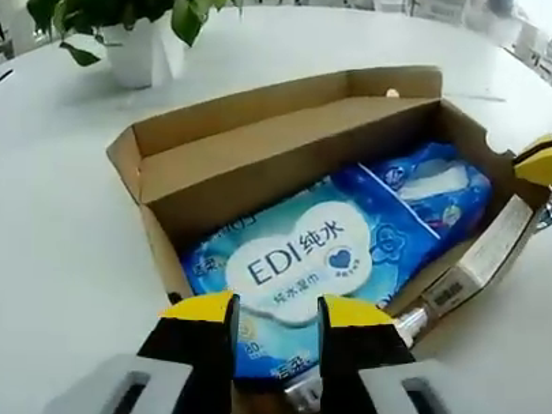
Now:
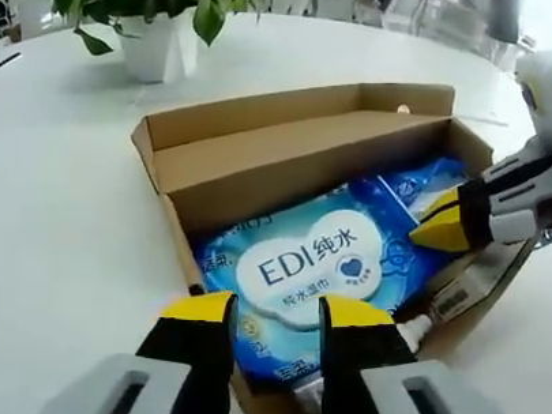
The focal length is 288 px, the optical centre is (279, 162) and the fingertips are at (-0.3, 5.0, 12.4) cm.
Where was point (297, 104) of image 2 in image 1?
[283, 97]
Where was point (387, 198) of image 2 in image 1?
[373, 186]
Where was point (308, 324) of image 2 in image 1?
[301, 321]
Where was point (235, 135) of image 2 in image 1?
[221, 135]
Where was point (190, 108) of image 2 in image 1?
[176, 111]
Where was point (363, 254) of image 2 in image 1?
[352, 244]
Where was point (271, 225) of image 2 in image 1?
[256, 225]
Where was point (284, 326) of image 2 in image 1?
[278, 324]
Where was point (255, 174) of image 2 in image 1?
[240, 174]
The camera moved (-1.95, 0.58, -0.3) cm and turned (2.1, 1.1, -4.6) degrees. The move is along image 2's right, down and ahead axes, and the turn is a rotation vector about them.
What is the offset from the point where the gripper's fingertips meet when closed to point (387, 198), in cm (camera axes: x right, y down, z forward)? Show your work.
Match in image 1: (373, 186)
Lens distortion: too large to triangulate
Depth by eye ~ 22.3 cm
Right of the camera ~ 8.9 cm
Down from the camera ~ 2.9 cm
From the fingertips = (right, down, depth) - fingertips = (8.9, 2.9, 22.3) - (-0.3, 5.0, 12.4) = (9.2, -2.1, 9.9) cm
Would closing now pinch that exact spot? no
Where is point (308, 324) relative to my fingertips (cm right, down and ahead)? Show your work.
Match in image 1: (301, 321)
Lens distortion: too large to triangulate
Depth by eye ~ 16.1 cm
Right of the camera ~ 1.9 cm
Down from the camera ~ 10.3 cm
From the fingertips = (right, down, depth) - fingertips = (1.9, 10.3, 16.1) - (-0.3, 5.0, 12.4) = (2.2, 5.3, 3.7) cm
Would closing now pinch that exact spot? no
